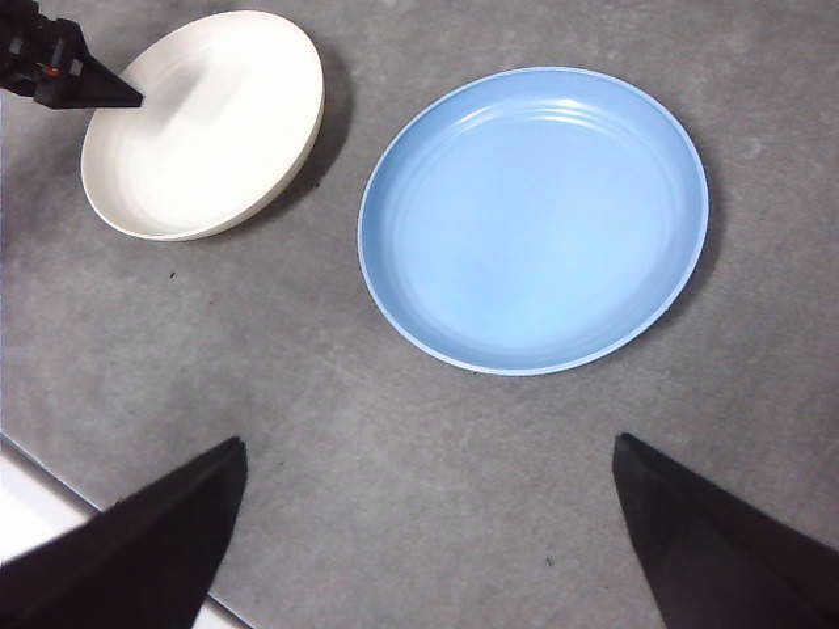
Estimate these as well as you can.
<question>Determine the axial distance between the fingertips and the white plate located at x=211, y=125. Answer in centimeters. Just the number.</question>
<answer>37.7</answer>
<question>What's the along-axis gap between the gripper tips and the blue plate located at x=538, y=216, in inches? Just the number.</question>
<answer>10.0</answer>
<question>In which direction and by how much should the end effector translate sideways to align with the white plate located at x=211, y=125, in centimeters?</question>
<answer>16.9 to the left</answer>
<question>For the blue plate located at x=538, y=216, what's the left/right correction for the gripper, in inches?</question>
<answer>2.6 to the right</answer>
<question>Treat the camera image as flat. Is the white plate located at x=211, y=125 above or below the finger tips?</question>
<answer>above</answer>
